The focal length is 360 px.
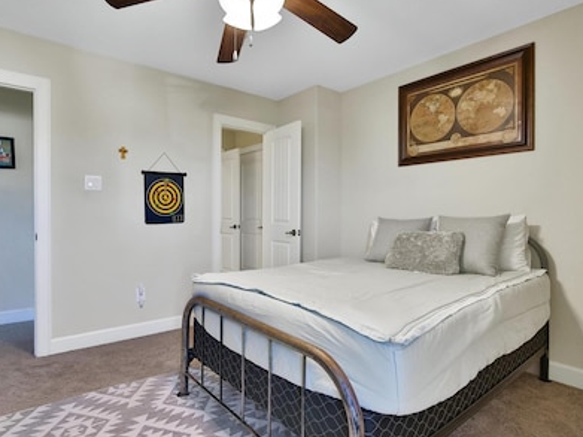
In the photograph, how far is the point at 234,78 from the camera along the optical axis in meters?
3.52

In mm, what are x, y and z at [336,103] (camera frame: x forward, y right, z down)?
(3944, 473, -1255)

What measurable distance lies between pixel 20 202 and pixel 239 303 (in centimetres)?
316

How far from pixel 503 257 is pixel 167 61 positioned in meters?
3.04

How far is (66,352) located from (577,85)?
409 centimetres

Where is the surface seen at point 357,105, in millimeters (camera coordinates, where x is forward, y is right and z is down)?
(3797, 673, -1189)

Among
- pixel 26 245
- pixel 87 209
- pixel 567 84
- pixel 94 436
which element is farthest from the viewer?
pixel 26 245

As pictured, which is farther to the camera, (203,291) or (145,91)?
(145,91)

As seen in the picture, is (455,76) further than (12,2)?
Yes

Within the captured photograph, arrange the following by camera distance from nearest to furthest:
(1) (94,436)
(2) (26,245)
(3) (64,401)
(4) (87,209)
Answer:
1. (1) (94,436)
2. (3) (64,401)
3. (4) (87,209)
4. (2) (26,245)

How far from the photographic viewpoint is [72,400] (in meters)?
2.08

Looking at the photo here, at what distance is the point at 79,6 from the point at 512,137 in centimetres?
309

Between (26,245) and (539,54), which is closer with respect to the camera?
(539,54)

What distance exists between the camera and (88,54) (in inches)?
114

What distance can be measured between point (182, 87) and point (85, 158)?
3.72 ft

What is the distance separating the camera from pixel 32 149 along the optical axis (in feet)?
12.0

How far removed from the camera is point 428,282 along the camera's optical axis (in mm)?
1978

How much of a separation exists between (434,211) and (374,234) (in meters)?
0.54

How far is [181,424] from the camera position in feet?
6.11

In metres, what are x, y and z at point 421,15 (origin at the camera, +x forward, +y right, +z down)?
(2.47, 0.87, -1.38)

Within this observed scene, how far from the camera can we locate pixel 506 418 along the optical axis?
2.03 metres

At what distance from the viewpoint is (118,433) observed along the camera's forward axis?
69.7 inches

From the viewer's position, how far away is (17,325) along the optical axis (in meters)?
3.44
